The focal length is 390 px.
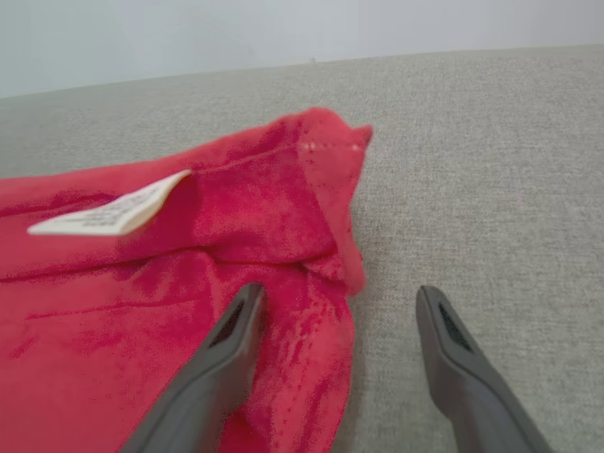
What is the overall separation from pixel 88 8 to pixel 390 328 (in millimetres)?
677

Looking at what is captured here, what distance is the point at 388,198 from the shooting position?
158 mm

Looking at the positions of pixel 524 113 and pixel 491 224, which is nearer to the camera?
pixel 491 224

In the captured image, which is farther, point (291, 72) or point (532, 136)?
point (291, 72)

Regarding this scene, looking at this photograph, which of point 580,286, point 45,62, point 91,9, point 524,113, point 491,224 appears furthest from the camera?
point 45,62

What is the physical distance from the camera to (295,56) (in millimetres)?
576

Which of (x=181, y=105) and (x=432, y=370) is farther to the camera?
(x=181, y=105)

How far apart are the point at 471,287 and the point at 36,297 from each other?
0.141m

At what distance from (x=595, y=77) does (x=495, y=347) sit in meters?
0.191

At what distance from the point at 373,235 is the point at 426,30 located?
46.4cm

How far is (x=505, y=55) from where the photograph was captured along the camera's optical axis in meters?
0.244

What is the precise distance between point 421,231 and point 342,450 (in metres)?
0.079

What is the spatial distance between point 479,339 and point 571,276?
0.127 feet

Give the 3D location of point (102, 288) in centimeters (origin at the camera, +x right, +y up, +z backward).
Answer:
(-6.3, -2.0, -13.1)

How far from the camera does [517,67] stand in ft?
0.750

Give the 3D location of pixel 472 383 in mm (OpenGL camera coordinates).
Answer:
(33, -31, -72)

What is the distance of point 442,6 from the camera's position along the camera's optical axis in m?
0.480

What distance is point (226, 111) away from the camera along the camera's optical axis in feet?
0.810

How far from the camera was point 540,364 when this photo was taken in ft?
0.327

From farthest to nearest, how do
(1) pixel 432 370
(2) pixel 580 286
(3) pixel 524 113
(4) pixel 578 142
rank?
(3) pixel 524 113 → (4) pixel 578 142 → (2) pixel 580 286 → (1) pixel 432 370

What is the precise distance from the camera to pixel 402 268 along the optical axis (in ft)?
0.434

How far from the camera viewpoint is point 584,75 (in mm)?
208

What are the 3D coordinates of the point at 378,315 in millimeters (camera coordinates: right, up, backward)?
(24, -28, -121)
